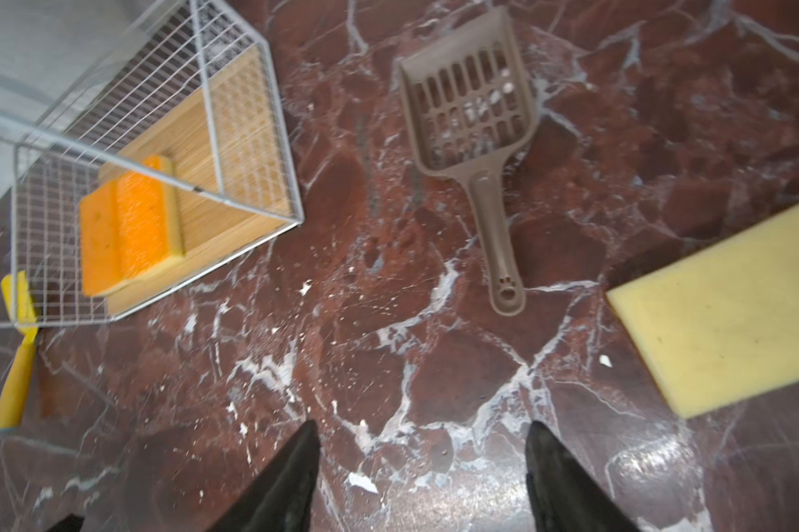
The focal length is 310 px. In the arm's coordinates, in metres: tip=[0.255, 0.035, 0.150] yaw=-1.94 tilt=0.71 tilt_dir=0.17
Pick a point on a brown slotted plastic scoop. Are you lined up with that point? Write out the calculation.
Brown slotted plastic scoop: at (486, 193)
Going straight down, the gripper lands at: (494, 356)
Error right in the picture ≈ 0.001 m
Error up in the picture ≈ 0.105 m
Picture right, in the arm's axes = (cos(yaw), sin(yaw)) = (cos(-1.94), sin(-1.94)) = (-0.361, -0.933)
Picture up, in the arm's axes = (-sin(yaw), cos(yaw)) = (0.933, -0.361)
Move = error right × picture right + error up × picture up = 0.001 × (-0.361, -0.933) + 0.105 × (0.933, -0.361) = (0.098, -0.039) m
Goal = tip + move = (0.255, 0.035) + (0.098, -0.039) = (0.353, -0.004) m
Length of the move = √(0.098² + (-0.039)²) = 0.105 m
Lined up (within 0.02 m)? 0.105 ≥ 0.02, so no
